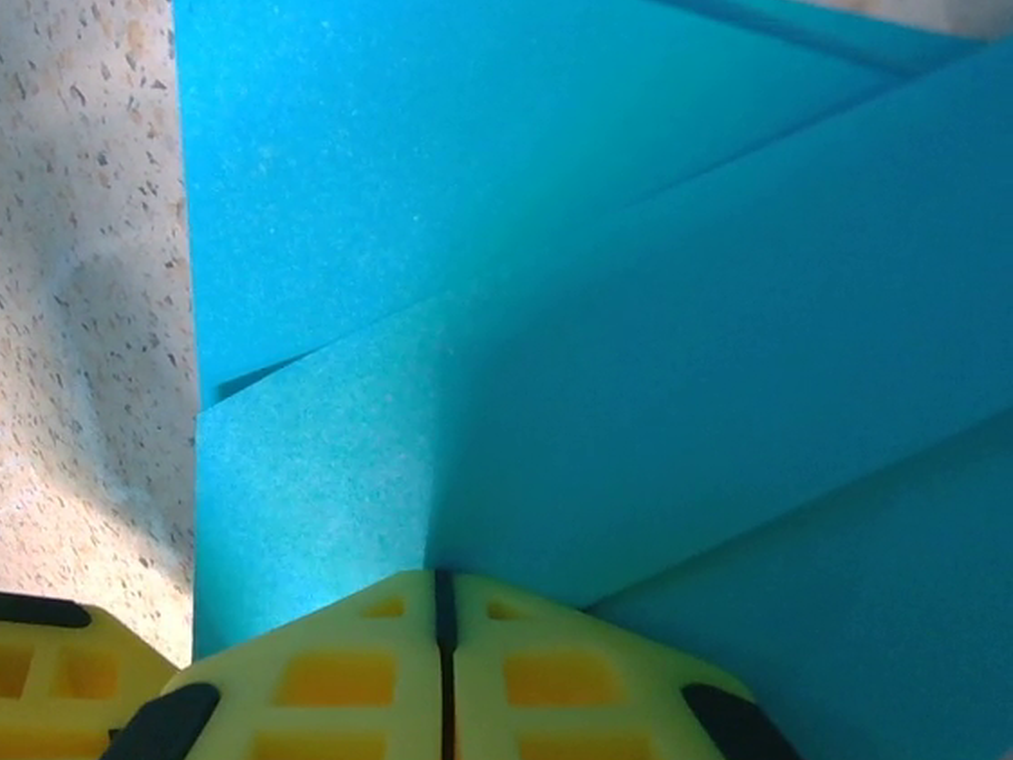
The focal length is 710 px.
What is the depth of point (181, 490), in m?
0.141
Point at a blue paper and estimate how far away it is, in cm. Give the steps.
Position in the image: (562, 428)
Opposite edges: (559, 246), (700, 551)
Span in pixels = sqrt((700 - 559)**2 + (551 - 246)**2) = 336 px
Physical span ~ 3.1 cm
Depth = focal length * physical span / span in pixels = 710 * 3.1 / 336 = 6.6 cm
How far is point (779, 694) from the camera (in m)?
0.064
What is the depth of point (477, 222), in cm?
7.0
